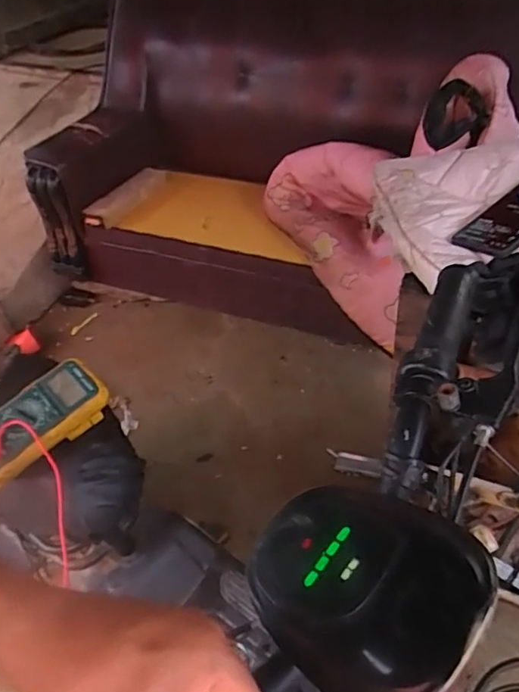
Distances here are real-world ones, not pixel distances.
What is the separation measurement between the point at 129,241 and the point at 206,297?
0.303 m

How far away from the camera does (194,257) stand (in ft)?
5.678

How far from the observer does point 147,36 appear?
1.988m

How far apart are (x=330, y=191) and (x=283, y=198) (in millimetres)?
155

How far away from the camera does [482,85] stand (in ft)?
4.345

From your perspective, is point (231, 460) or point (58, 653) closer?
point (58, 653)

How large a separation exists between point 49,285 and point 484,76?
1.561 metres

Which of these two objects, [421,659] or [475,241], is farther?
[475,241]

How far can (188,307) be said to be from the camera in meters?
2.013

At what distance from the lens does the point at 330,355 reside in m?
1.849

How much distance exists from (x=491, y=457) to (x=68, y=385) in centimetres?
70.8

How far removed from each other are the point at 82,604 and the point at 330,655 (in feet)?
0.440

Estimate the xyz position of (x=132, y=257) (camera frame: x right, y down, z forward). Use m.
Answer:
(-0.410, -0.286, 1.842)

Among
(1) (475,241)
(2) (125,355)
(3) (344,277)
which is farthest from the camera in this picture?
(2) (125,355)

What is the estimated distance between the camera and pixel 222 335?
1.961 m

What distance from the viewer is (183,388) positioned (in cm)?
179.4

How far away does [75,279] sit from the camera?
2.120 metres

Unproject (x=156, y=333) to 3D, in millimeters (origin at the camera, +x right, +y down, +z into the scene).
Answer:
(-367, -42, 2005)

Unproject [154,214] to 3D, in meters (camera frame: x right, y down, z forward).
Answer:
(-0.349, -0.436, 1.902)

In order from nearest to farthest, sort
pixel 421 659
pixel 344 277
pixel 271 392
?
pixel 421 659, pixel 344 277, pixel 271 392

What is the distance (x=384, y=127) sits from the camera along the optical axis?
1.776 metres

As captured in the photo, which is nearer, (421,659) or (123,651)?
(123,651)

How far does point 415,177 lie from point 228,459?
1045 millimetres
